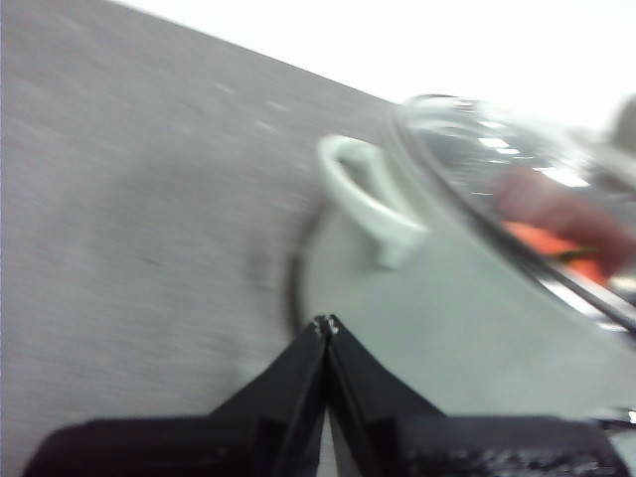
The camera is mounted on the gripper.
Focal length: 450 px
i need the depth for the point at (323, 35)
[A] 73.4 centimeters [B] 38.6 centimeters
[A] 73.4 centimeters

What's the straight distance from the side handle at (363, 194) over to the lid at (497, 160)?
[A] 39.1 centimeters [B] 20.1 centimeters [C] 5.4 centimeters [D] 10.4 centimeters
[B] 20.1 centimeters

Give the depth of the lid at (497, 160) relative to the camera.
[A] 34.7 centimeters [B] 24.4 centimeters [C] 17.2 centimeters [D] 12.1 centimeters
[A] 34.7 centimeters

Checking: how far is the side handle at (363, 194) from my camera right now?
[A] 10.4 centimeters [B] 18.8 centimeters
[B] 18.8 centimeters

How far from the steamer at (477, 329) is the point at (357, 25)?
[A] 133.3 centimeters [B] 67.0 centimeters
[B] 67.0 centimeters

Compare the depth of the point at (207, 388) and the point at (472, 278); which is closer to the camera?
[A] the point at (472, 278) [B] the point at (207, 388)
[A] the point at (472, 278)

